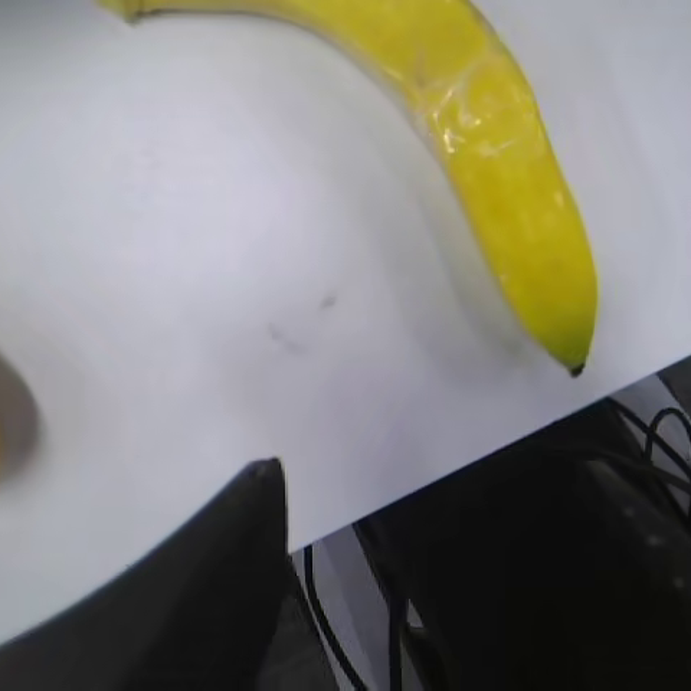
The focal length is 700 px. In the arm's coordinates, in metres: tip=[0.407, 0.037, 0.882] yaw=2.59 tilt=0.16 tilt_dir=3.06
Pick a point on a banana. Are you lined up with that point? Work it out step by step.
Banana: at (482, 160)
Where the gripper would land: (373, 322)
Gap right in the picture ~ 0.031 m
Gap up in the picture ~ 0.053 m
Picture right, in the arm's axes = (cos(yaw), sin(yaw)) = (cos(2.59), sin(2.59)) = (-0.852, 0.524)
Picture up, in the arm's axes = (-sin(yaw), cos(yaw)) = (-0.524, -0.852)
Move = gap right * picture right + gap up * picture up = 0.031 * (-0.852, 0.524) + 0.053 * (-0.524, -0.852) = (-0.054, -0.029) m
Goal = tip + move = (0.407, 0.037) + (-0.054, -0.029) = (0.353, 0.008) m
Distance to move = sqrt((-0.054)**2 + (-0.029)**2) = 0.061 m
Lined up (within 0.02 m)? 0.061 >= 0.02, so no
